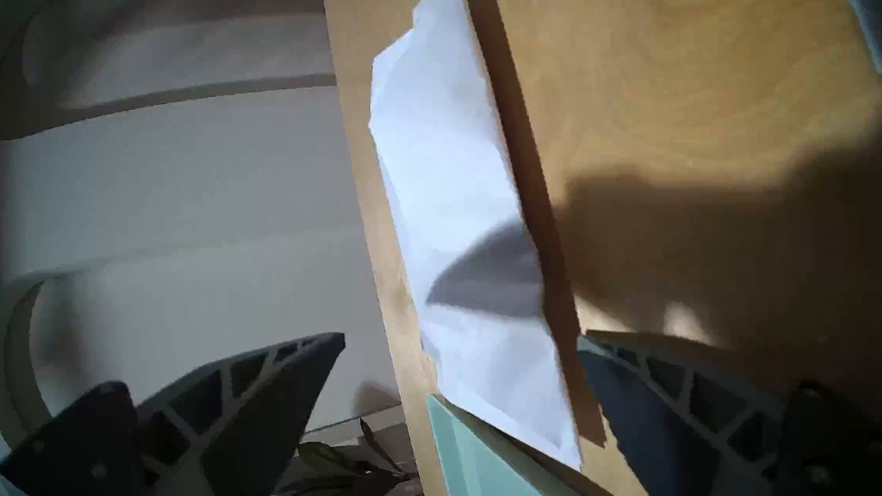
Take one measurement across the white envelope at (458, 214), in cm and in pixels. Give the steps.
Actual span ≈ 16.4 cm
Opposite edges: (413, 27), (513, 436)
Apparent span = √((513 - 413)² + (436 - 27)²) = 421 px
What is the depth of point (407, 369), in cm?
39.6
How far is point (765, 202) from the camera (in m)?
0.07
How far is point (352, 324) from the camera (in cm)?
150.8
